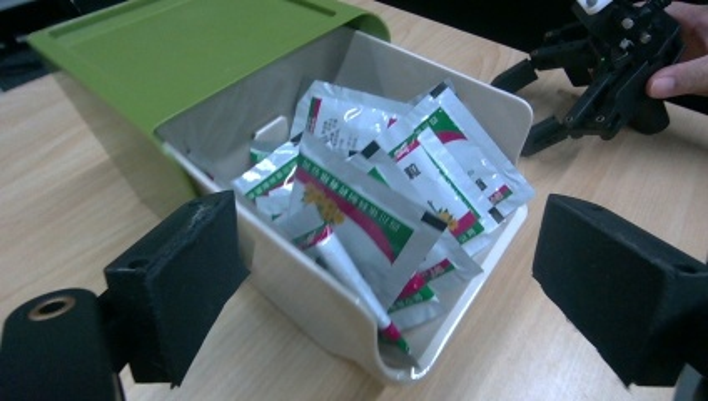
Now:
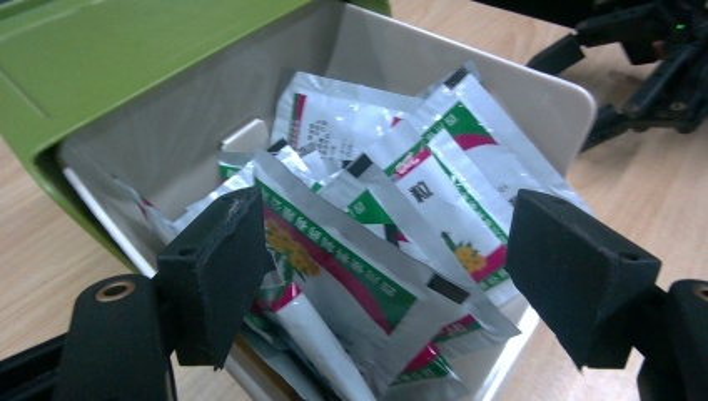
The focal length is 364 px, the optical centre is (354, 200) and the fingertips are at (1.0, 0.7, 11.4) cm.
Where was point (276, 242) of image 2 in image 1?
[311, 201]
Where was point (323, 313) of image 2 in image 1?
[347, 248]
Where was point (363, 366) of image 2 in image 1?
[374, 290]
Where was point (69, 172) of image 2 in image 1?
[167, 145]
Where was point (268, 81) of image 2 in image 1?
[289, 87]
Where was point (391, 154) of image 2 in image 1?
[392, 143]
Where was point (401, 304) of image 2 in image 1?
[402, 237]
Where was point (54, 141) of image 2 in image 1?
[160, 123]
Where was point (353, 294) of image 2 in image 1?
[368, 234]
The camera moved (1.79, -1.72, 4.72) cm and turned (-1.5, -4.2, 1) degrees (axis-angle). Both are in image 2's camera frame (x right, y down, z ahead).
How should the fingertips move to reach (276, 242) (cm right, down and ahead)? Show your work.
Same point in image 1: (311, 201)
Lens distortion: small
With the camera's turn undone = (311, 201) rotated by (1.5, 4.2, -1) degrees = (338, 192)
Disparity in x = 338 − 276 = 62 px
Pixels from centre = 338 − 354 = -16 px
Depth = (focal length × move right − pixels from centre × move ahead) / disparity = (364 × 1.79 − (-16) × 4.72) / 62 = (651.56 − (-75.52)) / 62 = 727.08 / 62 = 11.7 cm
Right of the camera = (x − centre x) × depth / focal length = (276 − 354) × 11.7 / 364 = -2.5 cm
Down from the camera = (y − centre y) × depth / focal length = (242 − 200) × 11.7 / 364 = 1.3 cm
Offset = (right, down, depth) − fingertips = (-2.5, 1.3, 11.7) − (1.0, 0.7, 11.4) = (-3.5, 0.6, 0.3) cm
Is that point where the fingertips would close? maybe
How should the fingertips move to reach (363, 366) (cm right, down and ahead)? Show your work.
Same point in image 1: (374, 290)
Lens distortion: small
With the camera's turn undone = (374, 290) rotated by (1.5, 4.2, -1) degrees = (402, 280)
Disparity in y = 280 − 366 = -86 px
Pixels from centre = 280 − 200 = 80 px
Depth = (focal length × move down − pixels from centre × move ahead) / disparity = (364 × (-1.72) − 80 × 4.72) / (-86) = (-626.08 − 377.6) / (-86) = -1003.68 / (-86) = 11.7 cm
Right of the camera = (x − centre x) × depth / focal length = (363 − 354) × 11.7 / 364 = 0.3 cm
Down from the camera = (y − centre y) × depth / focal length = (366 − 200) × 11.7 / 364 = 5.3 cm
Offset = (right, down, depth) − fingertips = (0.3, 5.3, 11.7) − (1.0, 0.7, 11.4) = (-0.7, 4.6, 0.3) cm
Is that point where the fingertips would close? no
